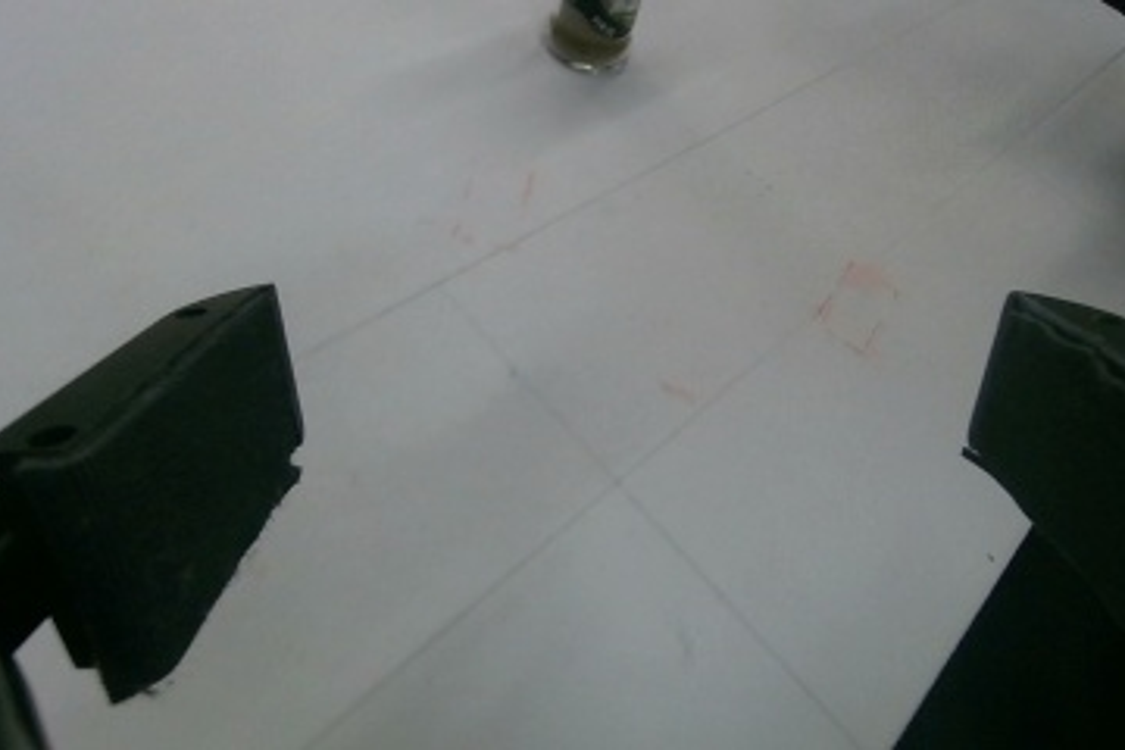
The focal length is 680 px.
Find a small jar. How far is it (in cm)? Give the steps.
Pixel: (582, 54)
Edges: (548, 37), (629, 37)
Span in the image = 629 - 548 = 81 px
Physical span ≈ 3.6 cm
Depth = focal length * physical span / span in the image = 680 * 3.6 / 81 = 30.2 cm
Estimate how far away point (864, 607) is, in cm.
21.1
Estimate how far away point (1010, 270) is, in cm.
31.5
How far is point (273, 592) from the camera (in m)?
0.173
